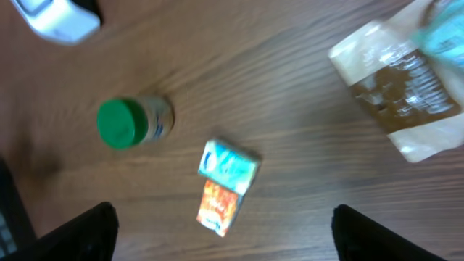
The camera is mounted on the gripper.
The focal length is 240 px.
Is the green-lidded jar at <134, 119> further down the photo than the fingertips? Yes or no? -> no
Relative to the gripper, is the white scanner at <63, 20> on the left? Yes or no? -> yes
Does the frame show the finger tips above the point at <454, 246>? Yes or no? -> yes
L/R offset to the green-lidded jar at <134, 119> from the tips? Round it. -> 5in to the left
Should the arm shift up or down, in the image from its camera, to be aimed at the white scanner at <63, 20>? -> up
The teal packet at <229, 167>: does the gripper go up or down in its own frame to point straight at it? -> down
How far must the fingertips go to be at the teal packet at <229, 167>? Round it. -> 8in
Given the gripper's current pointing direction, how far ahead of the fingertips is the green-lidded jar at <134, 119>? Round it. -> 8in
